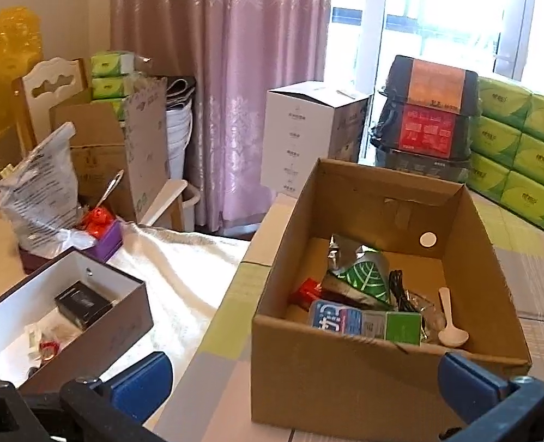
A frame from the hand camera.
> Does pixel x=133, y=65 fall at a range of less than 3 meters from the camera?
Yes
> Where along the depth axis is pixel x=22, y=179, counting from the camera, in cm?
88.7
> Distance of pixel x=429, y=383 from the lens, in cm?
26.2
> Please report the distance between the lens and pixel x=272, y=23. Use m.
1.562
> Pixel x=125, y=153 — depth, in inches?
43.7
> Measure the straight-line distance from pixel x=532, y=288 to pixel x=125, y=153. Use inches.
41.4
